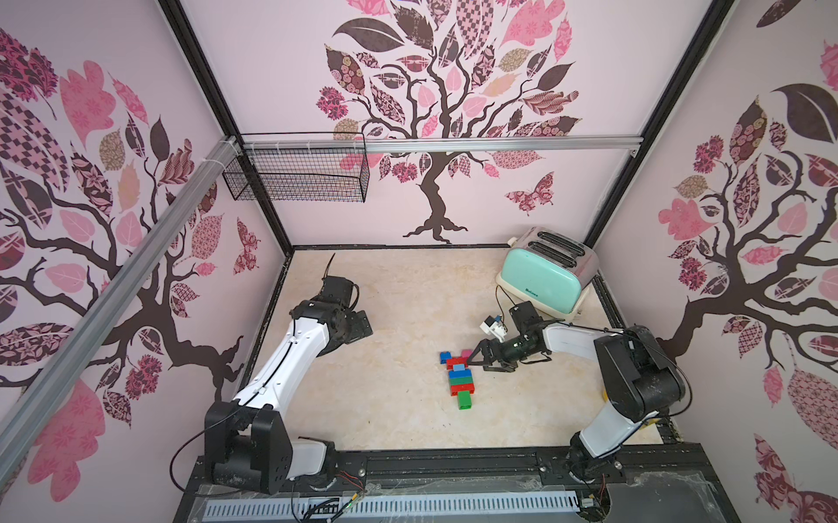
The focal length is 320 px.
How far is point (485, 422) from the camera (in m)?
0.828
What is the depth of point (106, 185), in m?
0.559
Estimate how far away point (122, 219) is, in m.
0.586
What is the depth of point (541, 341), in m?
0.713
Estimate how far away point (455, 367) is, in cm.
89.2
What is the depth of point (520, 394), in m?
0.878
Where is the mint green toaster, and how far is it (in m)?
(554, 273), 0.922 m
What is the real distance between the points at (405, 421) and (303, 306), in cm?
44.1
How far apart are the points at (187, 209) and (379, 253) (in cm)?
63.4
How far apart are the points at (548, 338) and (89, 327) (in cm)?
82.6
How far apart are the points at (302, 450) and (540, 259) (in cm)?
76.6
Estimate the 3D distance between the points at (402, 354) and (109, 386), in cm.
62.9
